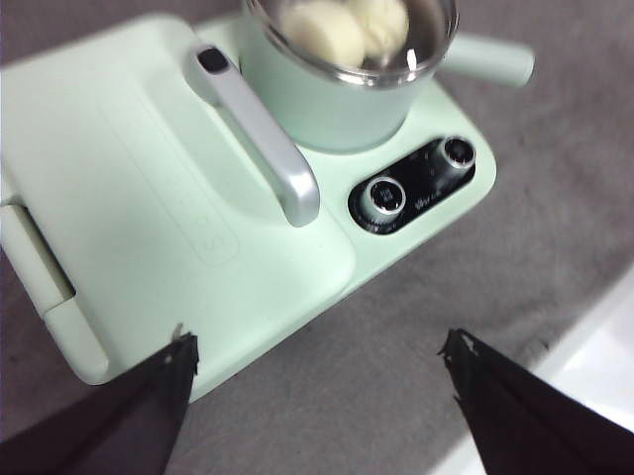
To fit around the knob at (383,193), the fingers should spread 3.3 cm.
